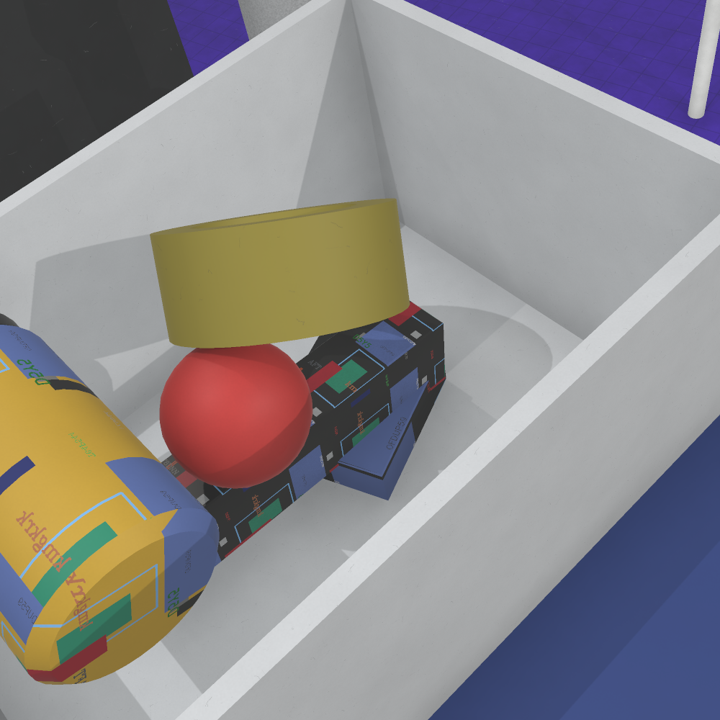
- What's the camera's distance to the spot at (171,469), in millimeters? A rough figure will do. Don't use digits.
- Four hundred twenty-nine millimetres
- Please report the distance between the lens and the spot at (334,326). Use millimeters. A rough figure will do. Don't use digits.
- Three hundred seventy-one millimetres
- The spot at (205,664) and the spot at (234,9): which of them is farther from the lens?
- The spot at (234,9)
